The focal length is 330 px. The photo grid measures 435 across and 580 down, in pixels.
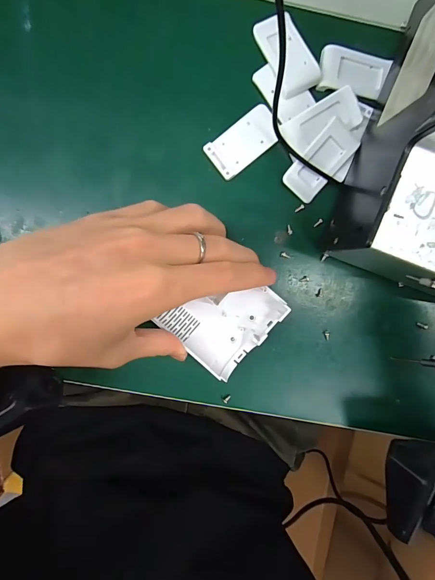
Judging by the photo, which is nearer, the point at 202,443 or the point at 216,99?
the point at 216,99

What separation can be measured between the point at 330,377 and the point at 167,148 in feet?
0.695

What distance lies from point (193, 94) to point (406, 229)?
0.172m

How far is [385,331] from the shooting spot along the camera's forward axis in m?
0.256

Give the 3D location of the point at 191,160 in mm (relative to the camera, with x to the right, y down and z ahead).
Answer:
(-19, -94, 237)

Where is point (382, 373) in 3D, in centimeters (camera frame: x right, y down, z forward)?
(13.0, 6.6, 25.7)

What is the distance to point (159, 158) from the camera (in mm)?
237

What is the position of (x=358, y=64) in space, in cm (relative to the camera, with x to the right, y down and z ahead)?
(10.0, -16.1, 23.3)

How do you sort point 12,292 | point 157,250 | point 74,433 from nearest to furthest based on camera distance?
point 12,292 → point 157,250 → point 74,433

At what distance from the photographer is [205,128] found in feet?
0.774

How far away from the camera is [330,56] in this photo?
229mm

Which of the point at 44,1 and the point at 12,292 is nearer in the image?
the point at 12,292

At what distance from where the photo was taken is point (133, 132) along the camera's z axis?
0.238 m

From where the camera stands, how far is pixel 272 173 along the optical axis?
23.6 cm

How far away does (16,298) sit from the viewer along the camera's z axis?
0.137 meters

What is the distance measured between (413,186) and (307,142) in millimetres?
89

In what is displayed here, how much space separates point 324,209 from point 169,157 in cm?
12.0

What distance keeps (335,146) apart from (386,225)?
92 mm

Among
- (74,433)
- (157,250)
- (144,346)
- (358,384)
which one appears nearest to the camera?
(157,250)

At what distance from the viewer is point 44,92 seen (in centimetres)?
23.5

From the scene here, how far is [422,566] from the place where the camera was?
25.2 centimetres

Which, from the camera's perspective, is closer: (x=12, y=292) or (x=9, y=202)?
(x=12, y=292)

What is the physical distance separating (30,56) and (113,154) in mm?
87
